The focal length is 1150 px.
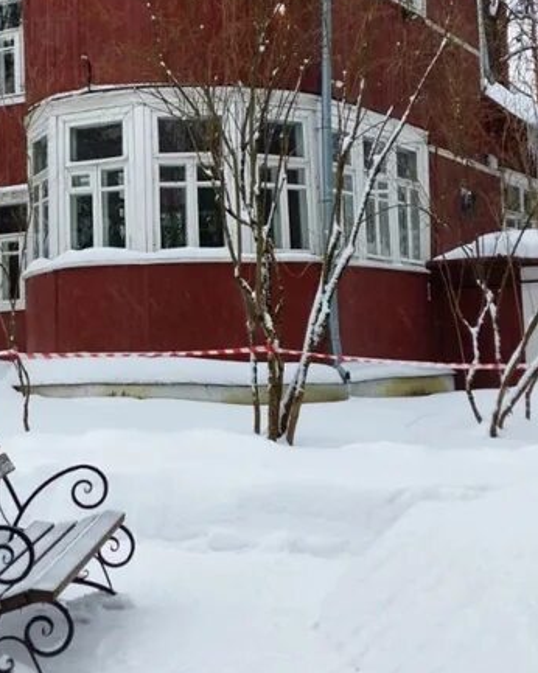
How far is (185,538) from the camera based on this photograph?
23.0ft

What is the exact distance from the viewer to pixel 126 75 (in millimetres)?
13127

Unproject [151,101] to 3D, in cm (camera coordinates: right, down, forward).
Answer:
(-135, -270, 1304)

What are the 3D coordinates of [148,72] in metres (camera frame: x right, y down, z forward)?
(-1.34, -2.95, 12.61)

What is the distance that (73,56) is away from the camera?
44.4ft

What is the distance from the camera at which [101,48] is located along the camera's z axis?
13.3 metres

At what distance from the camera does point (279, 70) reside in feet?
31.8

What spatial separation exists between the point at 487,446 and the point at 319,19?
211 inches

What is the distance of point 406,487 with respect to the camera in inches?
287

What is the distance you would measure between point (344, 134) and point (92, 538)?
712cm

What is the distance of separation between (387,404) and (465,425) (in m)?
1.23

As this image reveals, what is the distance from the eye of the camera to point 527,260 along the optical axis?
1654 cm

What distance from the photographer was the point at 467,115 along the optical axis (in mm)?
14581

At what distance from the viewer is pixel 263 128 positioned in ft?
31.4

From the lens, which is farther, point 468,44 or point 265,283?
point 468,44

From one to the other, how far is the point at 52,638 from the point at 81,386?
7540mm

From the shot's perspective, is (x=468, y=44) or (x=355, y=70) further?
(x=468, y=44)

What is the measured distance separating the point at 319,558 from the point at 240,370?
595cm

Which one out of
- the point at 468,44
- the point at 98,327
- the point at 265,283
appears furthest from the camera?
the point at 468,44

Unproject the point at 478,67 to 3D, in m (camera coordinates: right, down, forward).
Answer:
(3.05, -3.93, 16.71)

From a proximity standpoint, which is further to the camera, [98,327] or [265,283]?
[98,327]

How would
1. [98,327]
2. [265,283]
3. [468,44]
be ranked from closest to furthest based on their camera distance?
1. [265,283]
2. [98,327]
3. [468,44]

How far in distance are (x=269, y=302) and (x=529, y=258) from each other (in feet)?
23.8
